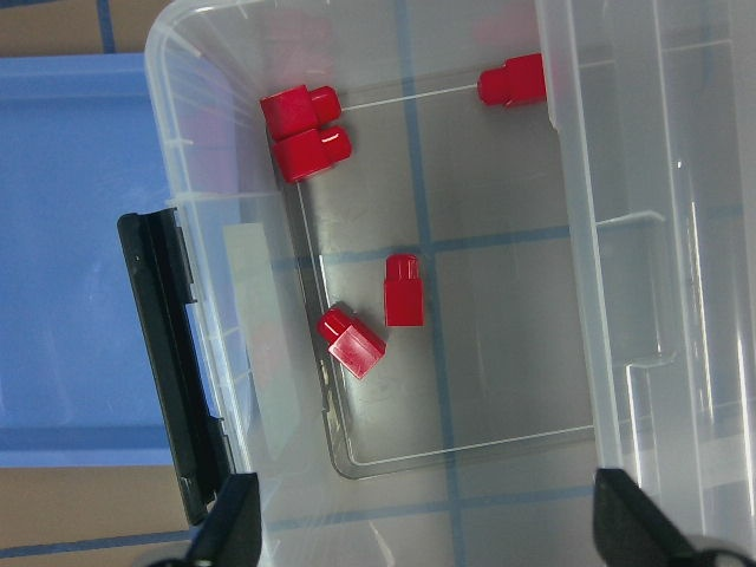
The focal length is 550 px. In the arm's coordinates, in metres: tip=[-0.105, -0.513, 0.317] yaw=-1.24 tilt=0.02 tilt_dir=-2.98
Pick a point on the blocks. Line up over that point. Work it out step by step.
Blocks: pixel (402, 289)
Spot straight below the gripper: (398, 312)
Gap right in the image ≈ 0.003 m
Gap up in the image ≈ 0.018 m
Image right, in the arm's axes = (cos(yaw), sin(yaw)) = (cos(-1.24), sin(-1.24)) = (0.325, -0.946)
Image up, in the arm's axes = (-sin(yaw), cos(yaw)) = (0.946, 0.325)
Move = gap right × image right + gap up × image up = 0.003 × (0.325, -0.946) + 0.018 × (0.946, 0.325) = (0.018, 0.003) m
New position = tip + move = (-0.105, -0.513) + (0.018, 0.003) = (-0.087, -0.510) m
Distance to move = √(0.018² + 0.003²) = 0.018 m
Lined up already (within 0.02 m)? 0.018 < 0.02, so yes
